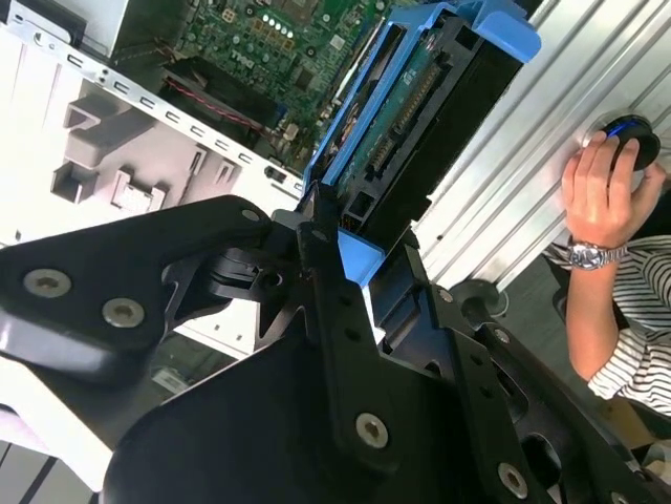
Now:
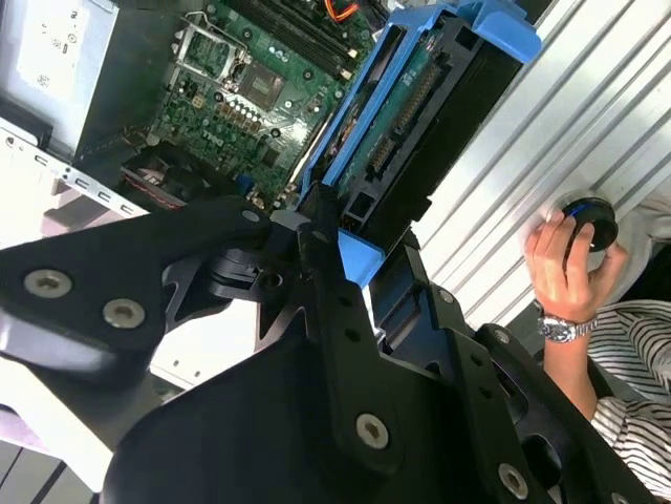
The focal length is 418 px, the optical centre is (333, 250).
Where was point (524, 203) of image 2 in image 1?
[562, 125]
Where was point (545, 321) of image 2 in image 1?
[576, 249]
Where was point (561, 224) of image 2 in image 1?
[603, 142]
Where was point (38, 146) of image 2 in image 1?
[70, 44]
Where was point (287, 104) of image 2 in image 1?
[325, 17]
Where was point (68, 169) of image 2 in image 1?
[106, 71]
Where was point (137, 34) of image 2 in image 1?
out of view
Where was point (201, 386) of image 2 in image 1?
on the gripper
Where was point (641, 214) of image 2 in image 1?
hidden
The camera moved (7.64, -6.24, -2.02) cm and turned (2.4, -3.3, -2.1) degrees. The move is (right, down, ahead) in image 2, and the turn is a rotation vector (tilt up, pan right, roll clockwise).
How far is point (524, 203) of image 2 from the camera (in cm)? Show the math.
Same point in image 1: (562, 125)
Lens distortion: small
Corrected for the turn = (562, 125) rotated by (-2.4, 3.3, 2.1) degrees = (596, 149)
Shift in x = 596 − 524 = 72 px
Pixels from centre = 596 − 333 = 263 px
Depth = (focal length × move right − pixels from centre × move ahead) ÷ shift = (418 × 7.64 − 263 × (-2.02)) ÷ 72 = (3193.52 − (-531.26)) ÷ 72 = 3724.78 ÷ 72 = 51.7 cm
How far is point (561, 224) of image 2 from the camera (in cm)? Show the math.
Same point in image 1: (603, 142)
Lens distortion: small
Corrected for the turn = (603, 142) rotated by (-2.4, 3.3, 2.1) degrees = (639, 167)
Shift in x = 639 − 561 = 78 px
Pixels from centre = 639 − 333 = 306 px
Depth = (focal length × move right − pixels from centre × move ahead) ÷ shift = (418 × 7.64 − 306 × (-2.02)) ÷ 78 = (3193.52 − (-618.12)) ÷ 78 = 3811.64 ÷ 78 = 48.9 cm
